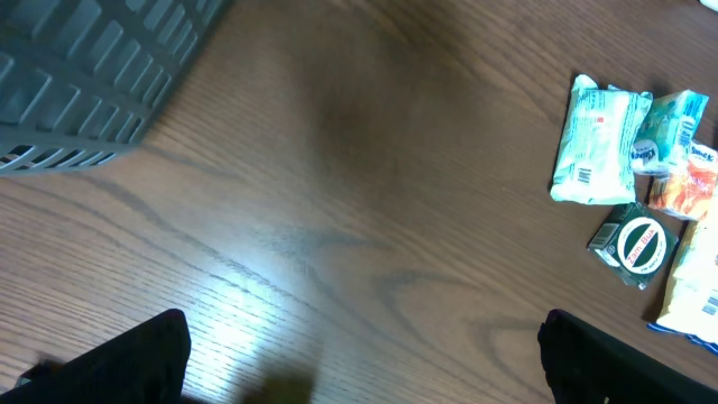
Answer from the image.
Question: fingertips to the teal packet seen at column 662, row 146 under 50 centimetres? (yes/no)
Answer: Yes

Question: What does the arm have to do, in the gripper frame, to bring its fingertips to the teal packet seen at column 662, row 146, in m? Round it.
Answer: Measured from the fingertips in the gripper's frame, the teal packet seen at column 662, row 146 lies 0.28 metres right, 0.03 metres down and 0.25 metres forward.

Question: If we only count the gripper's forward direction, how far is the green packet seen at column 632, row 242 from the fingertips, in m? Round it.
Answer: 0.23 metres in the pointing direction.

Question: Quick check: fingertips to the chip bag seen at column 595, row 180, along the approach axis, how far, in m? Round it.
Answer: 0.25 metres or so.

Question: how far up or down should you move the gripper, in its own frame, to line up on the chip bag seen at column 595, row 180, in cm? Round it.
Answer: The up/down move of the end effector in its own frame that lines it up with the chip bag seen at column 595, row 180 is 6 centimetres down.

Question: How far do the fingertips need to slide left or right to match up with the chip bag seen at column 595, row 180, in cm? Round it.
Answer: Just about 22 centimetres right.

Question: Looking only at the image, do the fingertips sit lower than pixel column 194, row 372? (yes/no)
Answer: No.

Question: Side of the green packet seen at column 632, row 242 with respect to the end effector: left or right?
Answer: right

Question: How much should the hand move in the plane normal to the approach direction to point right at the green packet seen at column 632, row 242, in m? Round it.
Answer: It's 0.27 metres right and 0.12 metres down in the gripper's frame.

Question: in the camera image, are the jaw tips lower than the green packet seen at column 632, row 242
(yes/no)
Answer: Yes.

